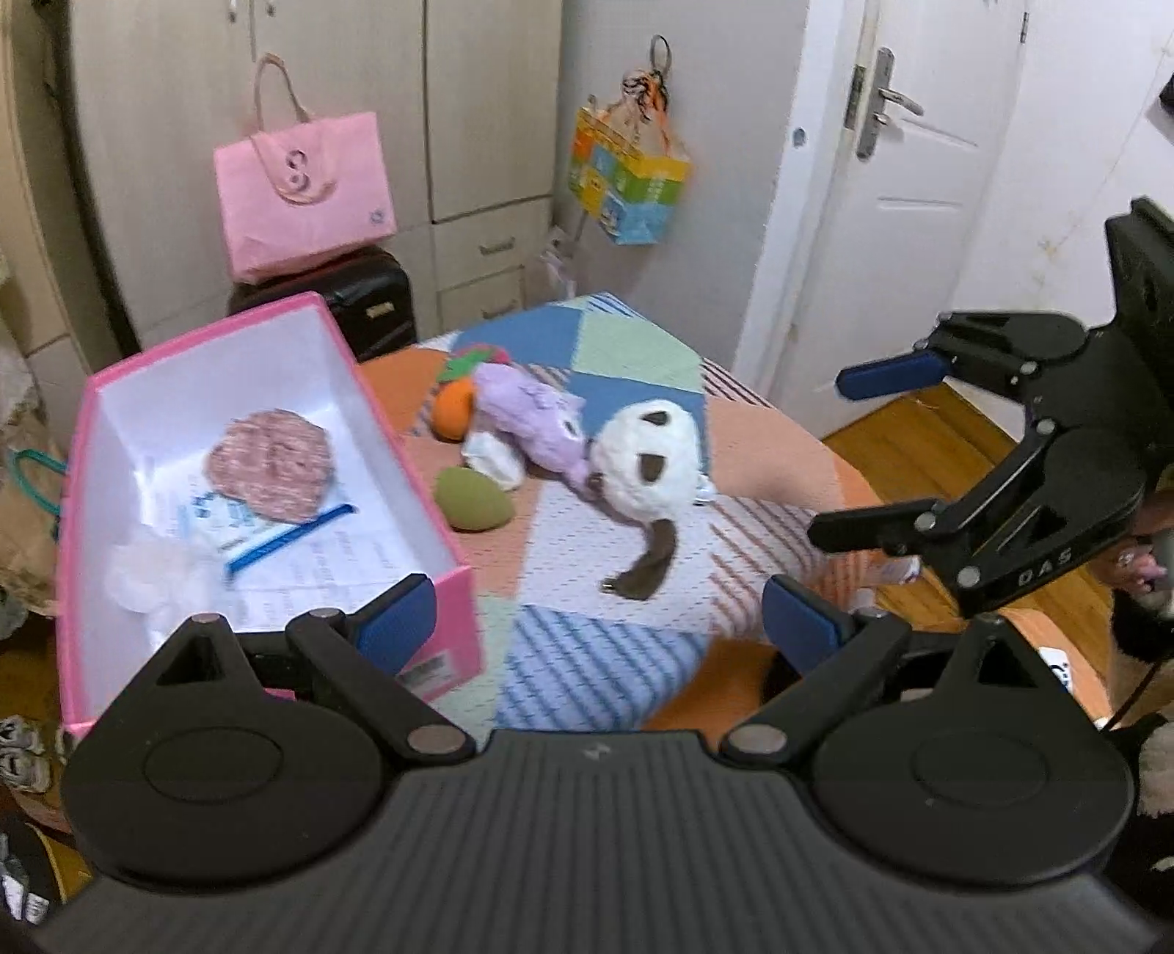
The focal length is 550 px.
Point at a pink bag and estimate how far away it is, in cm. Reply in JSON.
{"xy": [303, 194], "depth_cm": 79.4}
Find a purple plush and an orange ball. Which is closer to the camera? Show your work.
Purple plush: at (519, 405), depth ~ 36.0 cm
Orange ball: at (454, 398), depth ~ 40.7 cm
Compare the depths: 36.0 < 40.7
Closer: purple plush
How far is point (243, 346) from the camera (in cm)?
35.5
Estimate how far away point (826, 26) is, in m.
0.61
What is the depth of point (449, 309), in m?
1.32
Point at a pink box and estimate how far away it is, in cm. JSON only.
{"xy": [156, 412], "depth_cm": 33.1}
